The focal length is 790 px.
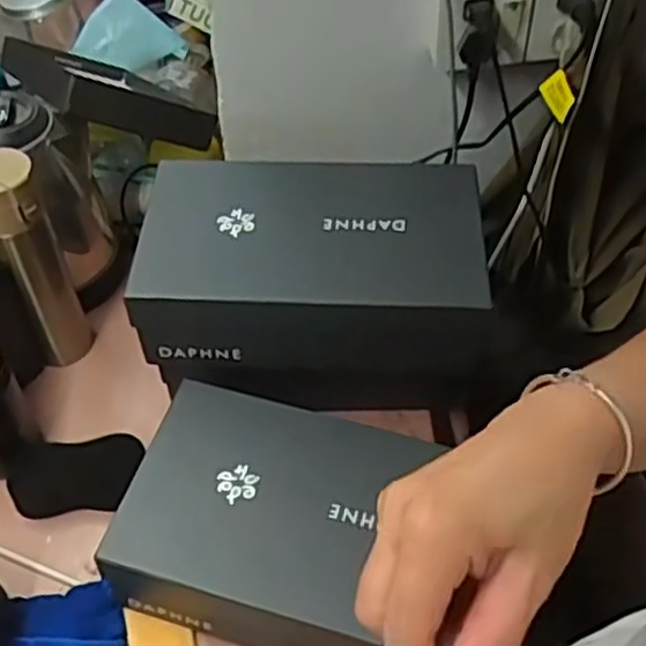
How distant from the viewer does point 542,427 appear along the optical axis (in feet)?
1.095

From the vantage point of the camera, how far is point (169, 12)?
1.020m

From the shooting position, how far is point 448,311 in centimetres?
64.4

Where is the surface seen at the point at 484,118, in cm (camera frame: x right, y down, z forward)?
(17.4, -22.1, 87.9)

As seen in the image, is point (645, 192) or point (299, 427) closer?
point (299, 427)

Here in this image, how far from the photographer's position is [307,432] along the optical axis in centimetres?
65.6

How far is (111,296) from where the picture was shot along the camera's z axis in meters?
0.900

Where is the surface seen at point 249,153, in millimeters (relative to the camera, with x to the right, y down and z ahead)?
(-83, -187, 882)

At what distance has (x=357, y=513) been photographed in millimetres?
615

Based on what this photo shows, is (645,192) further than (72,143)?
Yes

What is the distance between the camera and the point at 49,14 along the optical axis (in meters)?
0.994

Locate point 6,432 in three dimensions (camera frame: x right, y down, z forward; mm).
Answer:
(-291, 101, 714)

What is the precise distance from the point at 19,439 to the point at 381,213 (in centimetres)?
39.2

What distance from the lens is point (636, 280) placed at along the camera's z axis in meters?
0.879

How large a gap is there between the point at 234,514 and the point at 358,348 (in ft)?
0.576

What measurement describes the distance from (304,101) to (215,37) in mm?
120

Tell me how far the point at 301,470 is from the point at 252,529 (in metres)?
0.062

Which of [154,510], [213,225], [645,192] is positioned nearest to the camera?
[154,510]

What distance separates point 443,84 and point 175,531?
520 mm

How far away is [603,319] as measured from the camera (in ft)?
2.896

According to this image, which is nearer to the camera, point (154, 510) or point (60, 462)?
point (154, 510)

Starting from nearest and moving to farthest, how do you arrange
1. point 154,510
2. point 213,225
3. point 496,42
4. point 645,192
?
point 154,510, point 213,225, point 496,42, point 645,192

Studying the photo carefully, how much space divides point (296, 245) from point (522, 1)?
0.314 metres
